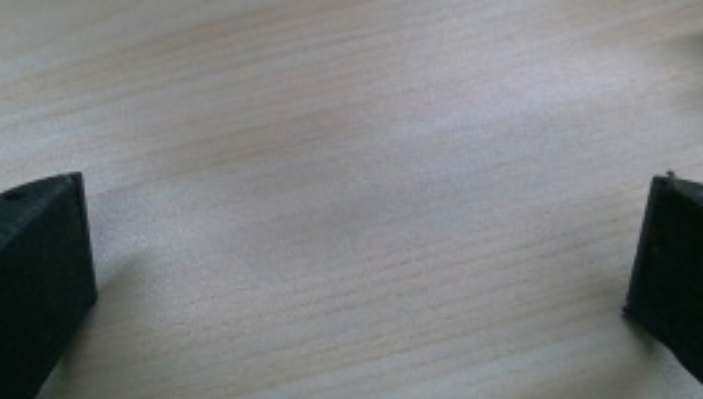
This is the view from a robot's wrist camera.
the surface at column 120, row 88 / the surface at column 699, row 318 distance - 10.7 centimeters.
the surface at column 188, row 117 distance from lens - 11.4 centimeters.
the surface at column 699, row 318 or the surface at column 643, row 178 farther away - The surface at column 643, row 178.
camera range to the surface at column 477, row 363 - 9.8 centimeters.
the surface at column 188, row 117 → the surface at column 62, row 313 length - 4.9 centimeters.
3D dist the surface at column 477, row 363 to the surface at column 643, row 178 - 4.9 centimeters.
